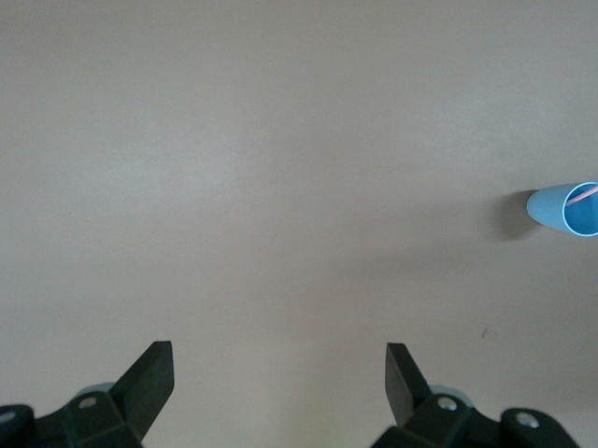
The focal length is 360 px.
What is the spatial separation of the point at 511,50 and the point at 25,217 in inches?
33.70

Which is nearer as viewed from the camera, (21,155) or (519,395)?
(21,155)

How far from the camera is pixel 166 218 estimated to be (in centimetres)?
61.4

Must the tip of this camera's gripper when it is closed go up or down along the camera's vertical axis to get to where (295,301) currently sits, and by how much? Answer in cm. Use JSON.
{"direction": "down", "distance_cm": 6.7}

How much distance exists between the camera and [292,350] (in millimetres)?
644

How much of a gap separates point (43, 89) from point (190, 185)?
0.927ft

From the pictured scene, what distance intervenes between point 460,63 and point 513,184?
0.219 meters

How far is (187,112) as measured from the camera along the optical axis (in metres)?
0.592

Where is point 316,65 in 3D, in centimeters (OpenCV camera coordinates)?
(2.3, -26.3, 58.4)

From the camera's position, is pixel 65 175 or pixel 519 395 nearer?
pixel 65 175

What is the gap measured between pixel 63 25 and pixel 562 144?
2.749 ft

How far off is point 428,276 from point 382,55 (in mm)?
378

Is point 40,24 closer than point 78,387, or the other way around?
point 40,24

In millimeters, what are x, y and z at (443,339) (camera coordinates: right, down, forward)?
(252, 199, 643)

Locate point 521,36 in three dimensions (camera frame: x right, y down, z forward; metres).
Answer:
(0.355, -0.309, 0.579)

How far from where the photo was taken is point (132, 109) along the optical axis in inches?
23.27

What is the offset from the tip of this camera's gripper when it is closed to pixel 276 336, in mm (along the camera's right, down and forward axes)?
(-35, 130, 477)

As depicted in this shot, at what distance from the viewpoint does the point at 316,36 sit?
1.896 feet

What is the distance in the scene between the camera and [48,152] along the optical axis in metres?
0.599

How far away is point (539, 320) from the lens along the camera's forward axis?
2.096 feet

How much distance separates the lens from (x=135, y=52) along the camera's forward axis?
22.83 inches

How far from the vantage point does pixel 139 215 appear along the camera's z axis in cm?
61.3

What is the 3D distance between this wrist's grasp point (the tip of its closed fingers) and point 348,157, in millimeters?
481

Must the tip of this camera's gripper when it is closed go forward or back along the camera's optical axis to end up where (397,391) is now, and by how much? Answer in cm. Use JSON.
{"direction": "back", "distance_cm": 3.3}

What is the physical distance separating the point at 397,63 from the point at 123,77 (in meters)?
0.445
